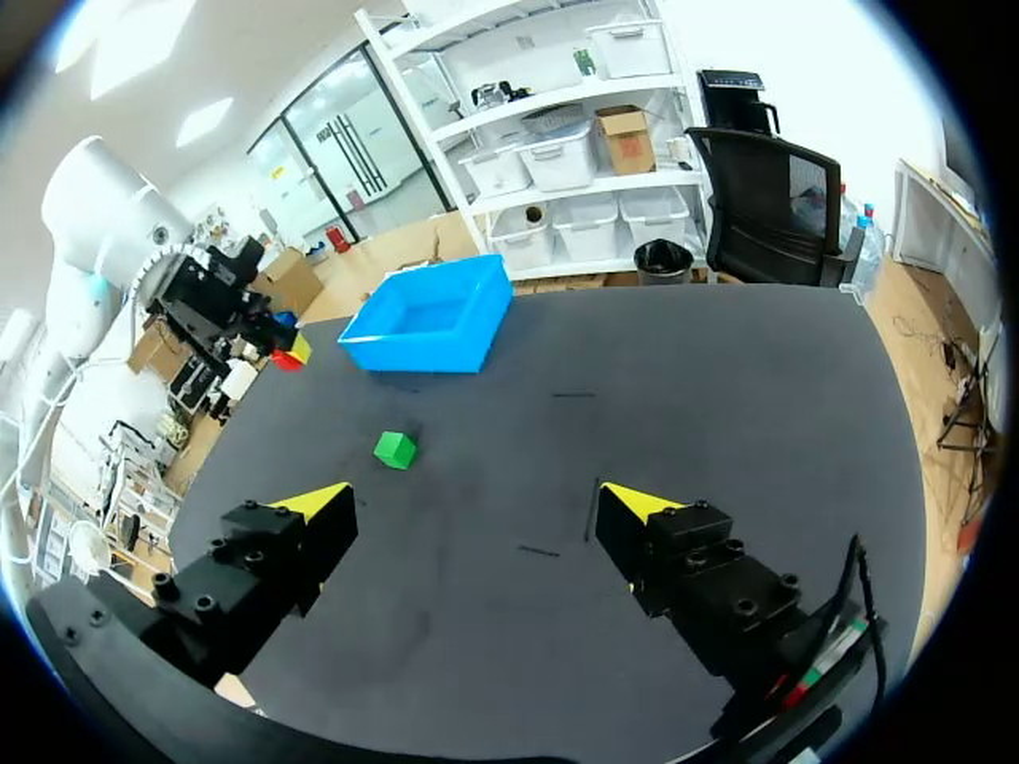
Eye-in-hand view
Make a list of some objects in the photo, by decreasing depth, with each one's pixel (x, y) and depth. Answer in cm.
- cardboard box: [292, 284]; 295.5 cm
- white metal shelf: [556, 269]; 157.2 cm
- white plastic storage box: [523, 244]; 153.1 cm
- white plastic storage box: [586, 225]; 134.1 cm
- white plastic storage box: [650, 214]; 131.7 cm
- white plastic storage box: [497, 171]; 129.9 cm
- black trash can: [658, 261]; 124.8 cm
- white metal shelf: [607, 180]; 113.3 cm
- white plastic storage box: [564, 158]; 107.9 cm
- cardboard box: [624, 128]; 92.4 cm
- blue plastic bin: [446, 317]; 52.8 cm
- green cube: [395, 449]; 34.1 cm

